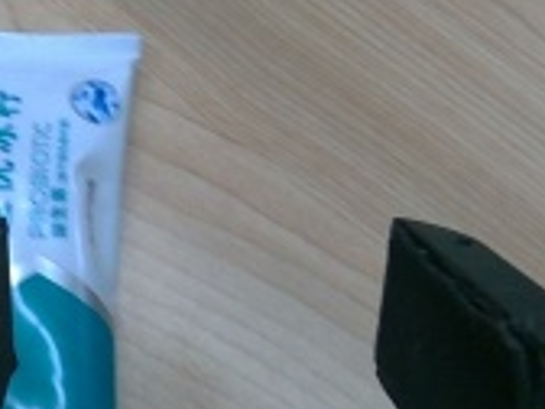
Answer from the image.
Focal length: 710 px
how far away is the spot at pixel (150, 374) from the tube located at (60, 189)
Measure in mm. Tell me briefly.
It comes to 49 millimeters.
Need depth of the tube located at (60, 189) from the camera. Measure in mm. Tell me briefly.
I'd estimate 152 millimeters.
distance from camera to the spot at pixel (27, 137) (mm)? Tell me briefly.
I'd say 154 millimeters.
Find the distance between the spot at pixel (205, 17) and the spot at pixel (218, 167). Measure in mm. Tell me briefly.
Somewhere around 44 millimeters.
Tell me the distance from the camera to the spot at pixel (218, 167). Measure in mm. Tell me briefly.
That's 185 millimeters.
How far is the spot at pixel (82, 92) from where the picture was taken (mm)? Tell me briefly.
Roughly 164 millimeters from the viewpoint.
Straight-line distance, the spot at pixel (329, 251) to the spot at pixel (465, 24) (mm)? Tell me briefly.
Roughly 84 millimeters in a straight line.
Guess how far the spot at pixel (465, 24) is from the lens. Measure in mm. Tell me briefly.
Maybe 222 millimeters.
